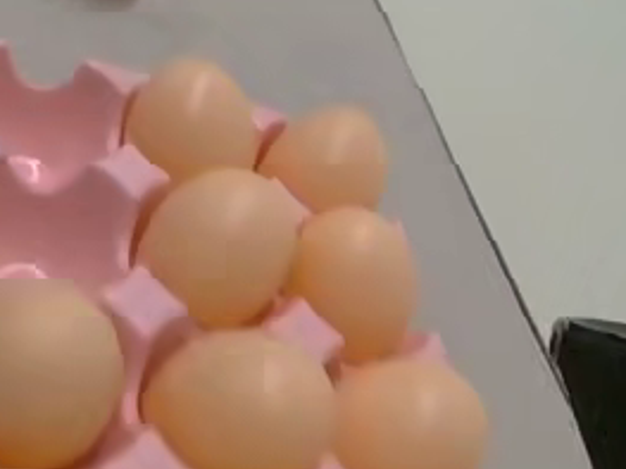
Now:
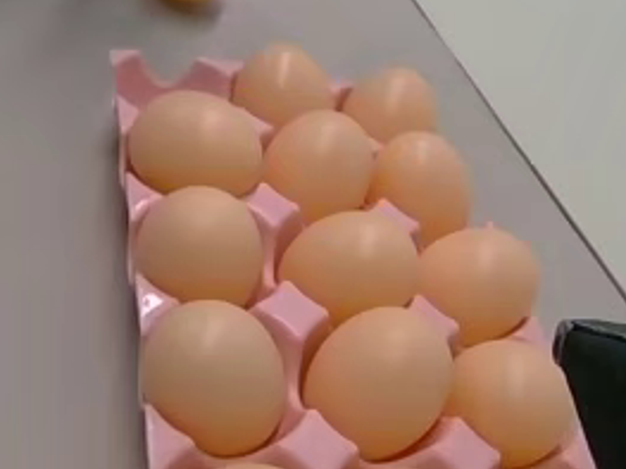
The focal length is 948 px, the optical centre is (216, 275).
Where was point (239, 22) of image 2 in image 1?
[160, 6]
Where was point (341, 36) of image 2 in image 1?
[284, 40]
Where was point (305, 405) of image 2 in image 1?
out of view
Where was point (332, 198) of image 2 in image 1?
[233, 292]
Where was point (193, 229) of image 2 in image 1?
[21, 347]
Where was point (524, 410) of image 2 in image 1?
out of view
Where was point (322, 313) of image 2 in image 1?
out of view
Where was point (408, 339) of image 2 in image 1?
out of view
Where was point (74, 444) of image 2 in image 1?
out of view
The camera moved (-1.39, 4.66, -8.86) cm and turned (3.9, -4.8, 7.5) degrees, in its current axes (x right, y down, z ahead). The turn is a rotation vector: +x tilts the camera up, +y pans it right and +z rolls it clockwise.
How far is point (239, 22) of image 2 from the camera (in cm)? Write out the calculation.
Match in image 1: (160, 6)
Lens distortion: small
With the camera's turn undone = (160, 6) rotated by (-3.9, 4.8, -7.5) degrees = (210, 79)
Shift in y = 79 - 22 = 57 px
Pixels from centre = 79 - 275 = -196 px
Depth = (focal length * move down - pixels from centre * move ahead) / shift = (948 * 4.66 - (-196) * (-8.86)) / 57 = (4417.68 - 1736.56) / 57 = 2681.12 / 57 = 47.0 cm
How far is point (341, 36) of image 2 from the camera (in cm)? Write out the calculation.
Match in image 1: (284, 40)
Lens distortion: small
With the camera's turn undone = (284, 40) rotated by (-3.9, 4.8, -7.5) degrees = (336, 94)
Shift in y = 94 - 36 = 58 px
Pixels from centre = 94 - 275 = -181 px
Depth = (focal length * move down - pixels from centre * move ahead) / shift = (948 * 4.66 - (-181) * (-8.86)) / 58 = (4417.68 - 1603.66) / 58 = 2814.02 / 58 = 48.5 cm
